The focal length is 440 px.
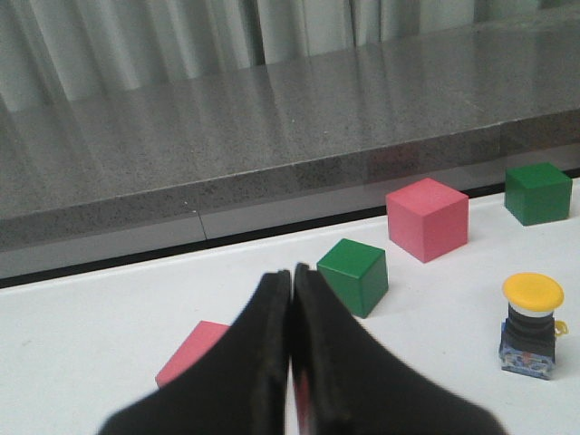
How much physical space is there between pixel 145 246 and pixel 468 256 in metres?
0.391

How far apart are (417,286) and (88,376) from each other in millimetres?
327

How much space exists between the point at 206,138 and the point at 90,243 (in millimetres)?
220

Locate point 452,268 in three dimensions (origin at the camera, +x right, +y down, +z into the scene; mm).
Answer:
(167, 74, 460)

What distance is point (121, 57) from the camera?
107.1 cm

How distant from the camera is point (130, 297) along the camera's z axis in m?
0.514

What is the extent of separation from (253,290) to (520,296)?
268 millimetres

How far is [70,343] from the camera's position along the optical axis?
18.31 inches

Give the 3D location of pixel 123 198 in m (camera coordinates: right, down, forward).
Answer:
(-0.199, 0.002, 0.532)

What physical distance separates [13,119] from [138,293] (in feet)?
2.461

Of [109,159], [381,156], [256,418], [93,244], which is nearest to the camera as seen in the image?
[256,418]

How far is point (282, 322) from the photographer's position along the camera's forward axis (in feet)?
0.305

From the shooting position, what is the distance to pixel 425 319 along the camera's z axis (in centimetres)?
40.6

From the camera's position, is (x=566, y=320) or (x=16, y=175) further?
(x=16, y=175)

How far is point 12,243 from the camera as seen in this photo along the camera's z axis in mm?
551

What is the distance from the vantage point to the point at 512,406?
318 millimetres

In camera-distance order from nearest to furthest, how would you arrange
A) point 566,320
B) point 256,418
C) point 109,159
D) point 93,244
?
1. point 256,418
2. point 566,320
3. point 93,244
4. point 109,159

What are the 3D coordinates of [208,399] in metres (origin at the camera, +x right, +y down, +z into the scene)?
(-0.011, 0.028, 0.063)

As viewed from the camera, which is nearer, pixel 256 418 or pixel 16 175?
pixel 256 418

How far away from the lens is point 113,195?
0.535 meters

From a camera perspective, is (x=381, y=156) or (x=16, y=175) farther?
(x=16, y=175)

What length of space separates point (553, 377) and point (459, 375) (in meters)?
0.066

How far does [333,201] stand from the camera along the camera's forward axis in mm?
563
